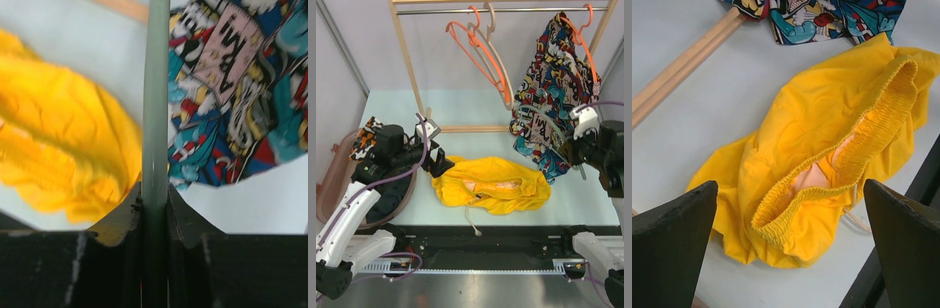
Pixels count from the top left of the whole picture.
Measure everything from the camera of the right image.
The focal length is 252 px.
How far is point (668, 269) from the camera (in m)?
0.09
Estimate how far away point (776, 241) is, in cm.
30.1
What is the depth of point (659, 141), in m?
0.41
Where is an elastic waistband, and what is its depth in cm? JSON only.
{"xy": [875, 122], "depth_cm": 39.5}
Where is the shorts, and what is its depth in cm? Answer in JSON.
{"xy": [830, 129], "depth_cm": 38.0}
